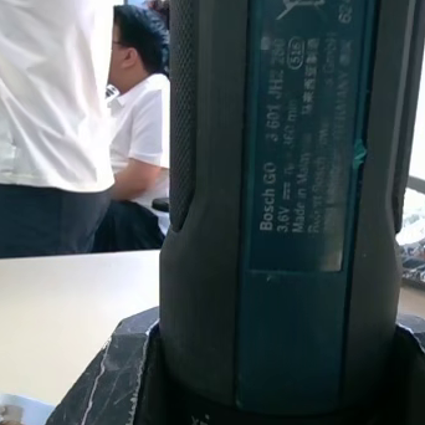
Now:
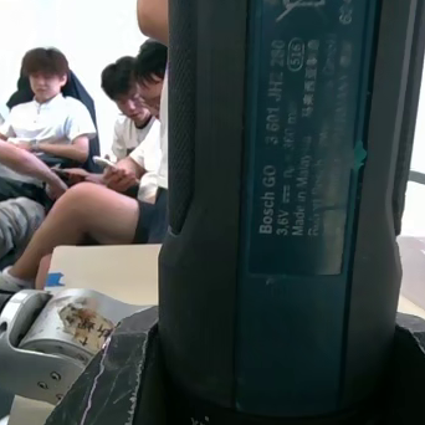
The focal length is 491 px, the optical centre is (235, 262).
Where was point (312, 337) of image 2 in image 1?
on the gripper
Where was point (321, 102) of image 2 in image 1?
on the gripper
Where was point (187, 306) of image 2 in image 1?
on the gripper
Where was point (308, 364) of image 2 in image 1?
on the gripper
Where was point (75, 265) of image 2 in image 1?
out of view
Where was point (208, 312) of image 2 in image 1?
on the gripper
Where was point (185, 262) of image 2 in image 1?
on the gripper
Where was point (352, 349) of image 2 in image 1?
on the gripper
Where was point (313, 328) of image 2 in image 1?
on the gripper
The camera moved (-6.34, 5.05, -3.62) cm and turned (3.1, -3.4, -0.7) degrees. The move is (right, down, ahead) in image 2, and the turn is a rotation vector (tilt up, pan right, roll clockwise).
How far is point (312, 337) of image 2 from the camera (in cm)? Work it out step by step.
Match in image 1: it moves with the camera, so can't triangulate
Estimated depth ≈ 6.5 cm
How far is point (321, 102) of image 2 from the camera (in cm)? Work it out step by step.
Match in image 1: it moves with the camera, so can't triangulate
Estimated depth ≈ 5.9 cm
